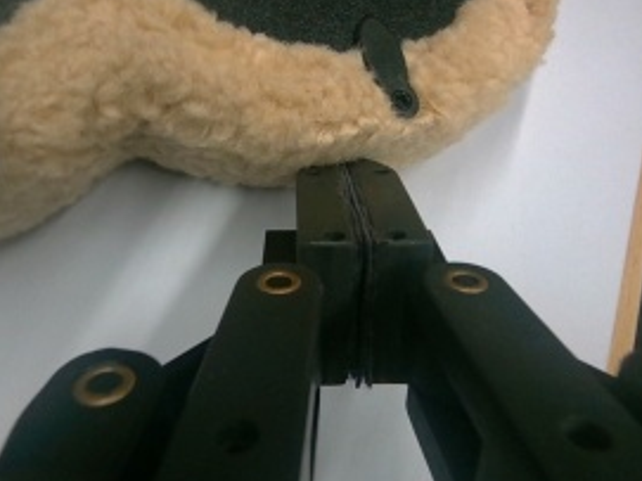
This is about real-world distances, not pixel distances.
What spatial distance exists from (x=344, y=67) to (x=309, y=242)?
3.5cm

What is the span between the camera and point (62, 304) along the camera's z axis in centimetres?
9.3

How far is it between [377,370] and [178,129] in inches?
1.96

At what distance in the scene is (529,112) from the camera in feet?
0.472

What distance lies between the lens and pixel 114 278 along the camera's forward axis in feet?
0.318

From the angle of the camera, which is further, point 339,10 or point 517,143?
point 517,143

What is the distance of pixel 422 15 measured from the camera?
0.098 m

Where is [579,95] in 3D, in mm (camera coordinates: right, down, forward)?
(77, -43, 153)

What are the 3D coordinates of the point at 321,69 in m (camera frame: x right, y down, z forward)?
(0.000, -0.029, 0.088)

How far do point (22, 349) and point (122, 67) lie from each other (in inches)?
2.04

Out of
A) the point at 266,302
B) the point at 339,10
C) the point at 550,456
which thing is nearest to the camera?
the point at 550,456

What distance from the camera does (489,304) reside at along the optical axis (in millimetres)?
66

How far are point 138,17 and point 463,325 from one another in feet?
0.221

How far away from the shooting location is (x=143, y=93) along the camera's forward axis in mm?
80

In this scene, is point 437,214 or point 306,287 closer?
point 306,287

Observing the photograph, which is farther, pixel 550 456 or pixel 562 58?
pixel 562 58

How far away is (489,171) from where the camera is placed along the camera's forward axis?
0.437ft

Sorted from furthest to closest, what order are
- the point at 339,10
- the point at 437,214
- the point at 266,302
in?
the point at 437,214 → the point at 339,10 → the point at 266,302

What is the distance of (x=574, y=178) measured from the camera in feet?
0.466

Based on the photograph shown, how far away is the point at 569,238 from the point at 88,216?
11.6 cm

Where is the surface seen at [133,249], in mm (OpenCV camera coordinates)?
(-37, 2, 100)

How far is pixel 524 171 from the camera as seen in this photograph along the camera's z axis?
0.449ft
